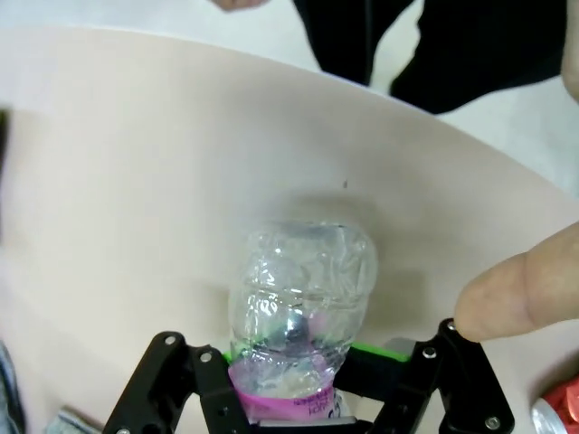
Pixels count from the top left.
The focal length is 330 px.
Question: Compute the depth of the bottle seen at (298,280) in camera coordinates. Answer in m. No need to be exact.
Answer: The bottle seen at (298,280) sits about 0.11 metres away.

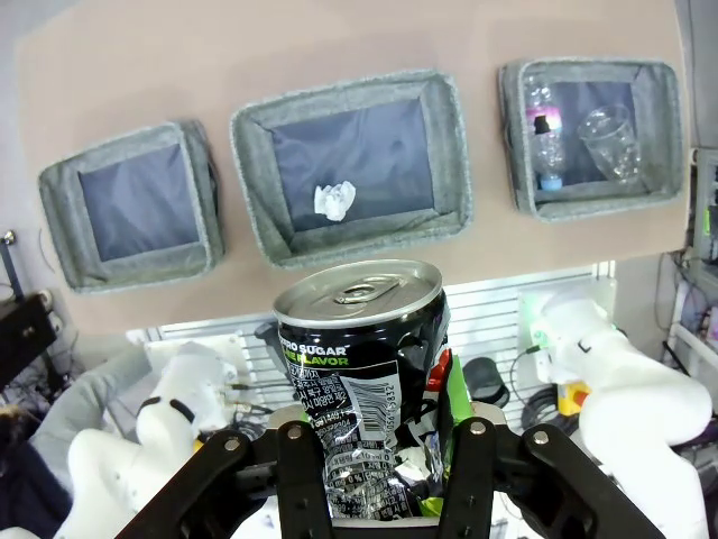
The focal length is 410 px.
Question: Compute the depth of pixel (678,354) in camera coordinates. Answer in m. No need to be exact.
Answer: Pixel (678,354) sits about 1.63 metres away.

